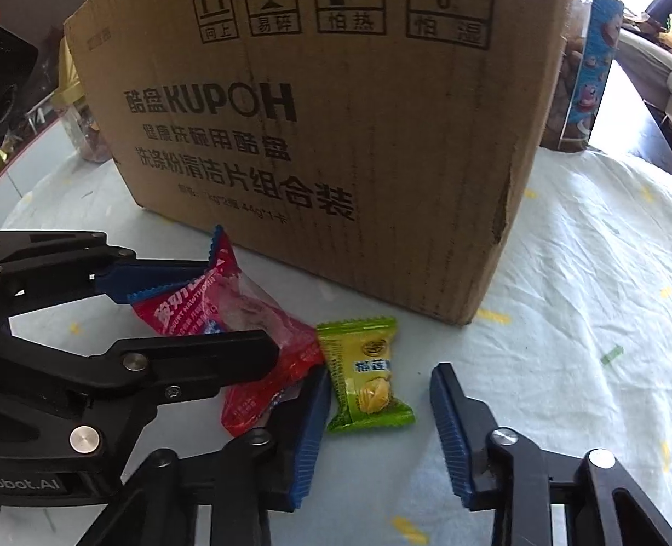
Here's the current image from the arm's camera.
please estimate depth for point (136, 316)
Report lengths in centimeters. Estimated at 15.8 centimeters.
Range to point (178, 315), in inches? 4.5 inches, roughly.
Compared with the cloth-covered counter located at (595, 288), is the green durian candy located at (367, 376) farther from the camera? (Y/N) N.
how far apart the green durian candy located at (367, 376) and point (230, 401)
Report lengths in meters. Roughly 0.050 meters.
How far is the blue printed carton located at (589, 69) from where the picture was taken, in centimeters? It's roughly 15.1 centimeters from the lens.
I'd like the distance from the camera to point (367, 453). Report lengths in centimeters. Around 10.7 centimeters.
